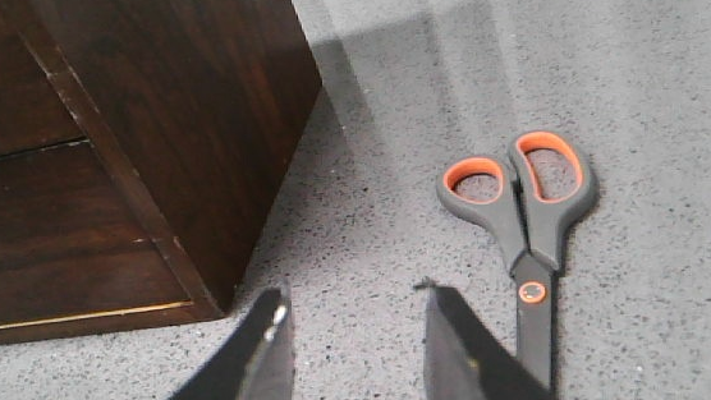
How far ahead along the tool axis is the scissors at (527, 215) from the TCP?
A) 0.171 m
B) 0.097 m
A

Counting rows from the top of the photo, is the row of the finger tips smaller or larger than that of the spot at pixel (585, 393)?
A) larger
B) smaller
B

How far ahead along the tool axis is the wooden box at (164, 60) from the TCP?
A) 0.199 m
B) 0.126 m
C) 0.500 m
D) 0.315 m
A

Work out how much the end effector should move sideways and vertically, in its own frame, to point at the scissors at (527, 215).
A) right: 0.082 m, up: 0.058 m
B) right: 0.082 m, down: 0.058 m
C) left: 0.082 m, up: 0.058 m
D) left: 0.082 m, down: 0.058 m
B

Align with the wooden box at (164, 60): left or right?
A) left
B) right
A

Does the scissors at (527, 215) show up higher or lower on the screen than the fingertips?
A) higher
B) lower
A

